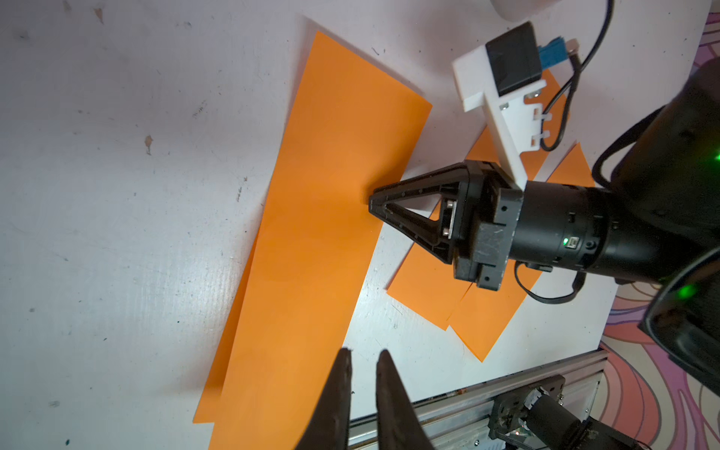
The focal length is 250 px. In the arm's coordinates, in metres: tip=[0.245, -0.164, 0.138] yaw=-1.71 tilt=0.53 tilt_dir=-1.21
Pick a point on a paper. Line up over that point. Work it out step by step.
Paper: at (426, 288)
Going straight down, the gripper lands at: (290, 255)
Error right in the picture ≈ 0.142 m
Error up in the picture ≈ -0.058 m
Picture right, in the arm's axes = (cos(yaw), sin(yaw)) = (cos(-1.71), sin(-1.71)) = (-0.139, -0.990)
Picture up, in the arm's axes = (-sin(yaw), cos(yaw)) = (0.990, -0.139)
Move = error right × picture right + error up × picture up = 0.142 × (-0.139, -0.990) + (-0.058) × (0.990, -0.139) = (-0.077, -0.133) m
Goal = tip + move = (0.245, -0.164) + (-0.077, -0.133) = (0.168, -0.297) m
Distance to move = √((-0.077)² + (-0.133)²) = 0.154 m
Lined up before moving (within 0.02 m)? 0.154 ≥ 0.02, so no
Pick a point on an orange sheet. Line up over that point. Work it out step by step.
Orange sheet: at (358, 117)
Going straight down, the gripper lands at: (290, 255)
Error right in the picture ≈ 0.061 m
Error up in the picture ≈ 0.101 m
Picture right, in the arm's axes = (cos(yaw), sin(yaw)) = (cos(-1.71), sin(-1.71)) = (-0.139, -0.990)
Picture up, in the arm's axes = (-sin(yaw), cos(yaw)) = (0.990, -0.139)
Move = error right × picture right + error up × picture up = 0.061 × (-0.139, -0.990) + 0.101 × (0.990, -0.139) = (0.092, -0.074) m
Goal = tip + move = (0.245, -0.164) + (0.092, -0.074) = (0.337, -0.238) m
Distance to move = √(0.092² + (-0.074)²) = 0.118 m
Lined up before moving (within 0.02 m)? 0.118 ≥ 0.02, so no
